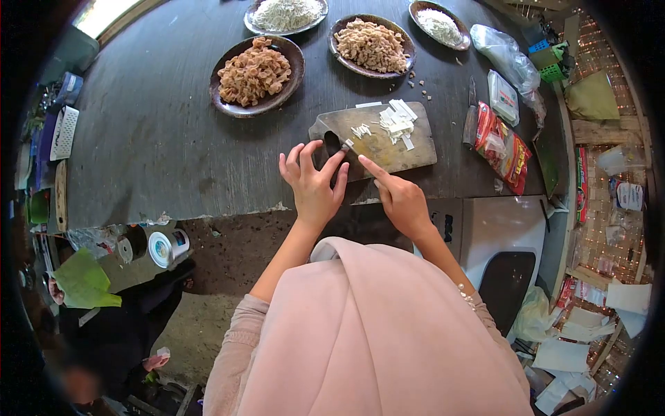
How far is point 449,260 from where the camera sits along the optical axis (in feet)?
1.052

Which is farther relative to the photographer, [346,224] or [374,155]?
[346,224]

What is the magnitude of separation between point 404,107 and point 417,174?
0.135 meters

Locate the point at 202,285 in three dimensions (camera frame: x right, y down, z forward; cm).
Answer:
(-99.8, 51.7, 131.1)

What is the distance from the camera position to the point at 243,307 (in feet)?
1.053

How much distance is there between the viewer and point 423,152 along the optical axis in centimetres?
37.7

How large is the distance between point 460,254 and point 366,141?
50.0 centimetres

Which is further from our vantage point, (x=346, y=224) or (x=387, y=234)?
(x=346, y=224)

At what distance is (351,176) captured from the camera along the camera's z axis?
368 millimetres

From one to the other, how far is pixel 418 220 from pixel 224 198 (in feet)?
1.136

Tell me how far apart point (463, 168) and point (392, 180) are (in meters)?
0.224

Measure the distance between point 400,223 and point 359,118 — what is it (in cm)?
20.0

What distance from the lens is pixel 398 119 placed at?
0.360m

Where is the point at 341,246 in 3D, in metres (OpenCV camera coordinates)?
(0.007, 0.037, 0.259)

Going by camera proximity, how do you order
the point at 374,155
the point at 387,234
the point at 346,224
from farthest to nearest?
the point at 346,224 → the point at 387,234 → the point at 374,155

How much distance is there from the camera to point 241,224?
1285mm

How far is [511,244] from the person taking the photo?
582 millimetres

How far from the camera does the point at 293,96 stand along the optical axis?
349mm

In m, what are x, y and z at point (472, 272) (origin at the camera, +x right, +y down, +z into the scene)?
(0.436, 0.180, 0.557)

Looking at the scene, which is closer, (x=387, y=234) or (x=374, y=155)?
(x=374, y=155)

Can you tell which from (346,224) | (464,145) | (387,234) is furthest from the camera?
(346,224)

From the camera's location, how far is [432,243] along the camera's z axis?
31.5 cm

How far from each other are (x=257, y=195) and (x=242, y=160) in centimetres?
7.3
